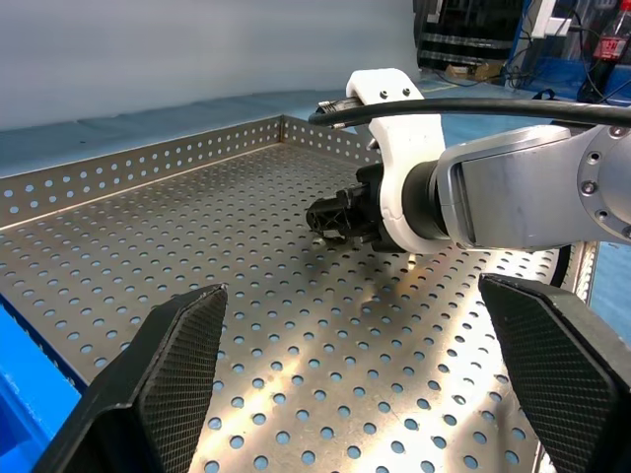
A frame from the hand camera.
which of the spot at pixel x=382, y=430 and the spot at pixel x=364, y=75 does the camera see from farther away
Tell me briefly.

The spot at pixel x=364, y=75, I'd say.

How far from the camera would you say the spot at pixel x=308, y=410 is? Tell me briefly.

It's roughly 7.8 inches from the lens.

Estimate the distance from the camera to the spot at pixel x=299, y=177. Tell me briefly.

Estimated at 17.5 inches.

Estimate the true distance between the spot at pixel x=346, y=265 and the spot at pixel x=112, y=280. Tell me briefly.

I'd say 6.6 inches.

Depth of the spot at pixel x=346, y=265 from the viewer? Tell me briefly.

It's roughly 12.0 inches from the lens.

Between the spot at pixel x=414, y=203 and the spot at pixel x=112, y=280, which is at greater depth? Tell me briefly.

I think the spot at pixel x=112, y=280.

